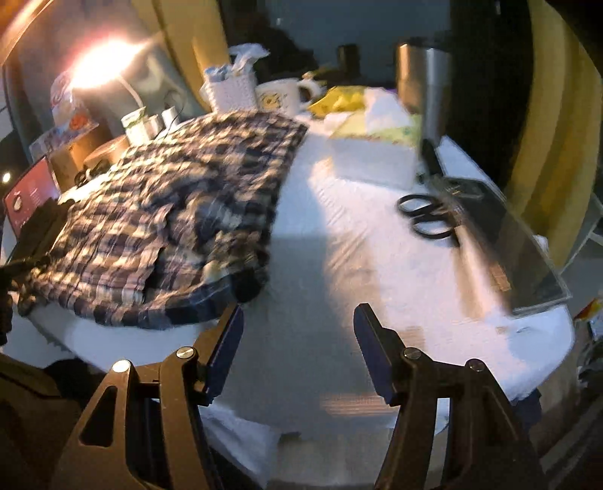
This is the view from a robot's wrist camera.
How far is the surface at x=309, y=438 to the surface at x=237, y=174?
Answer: 10.1 in
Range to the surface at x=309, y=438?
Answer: 3.9 in
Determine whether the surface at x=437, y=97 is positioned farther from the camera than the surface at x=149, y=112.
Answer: No
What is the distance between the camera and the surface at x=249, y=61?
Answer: 16.5 in
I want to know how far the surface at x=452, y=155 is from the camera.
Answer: 10.7 in
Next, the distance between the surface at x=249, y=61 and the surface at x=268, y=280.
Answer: 21.3 in
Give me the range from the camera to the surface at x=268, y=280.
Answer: 7.0 in
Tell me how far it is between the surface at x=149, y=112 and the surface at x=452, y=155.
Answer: 30.2 in
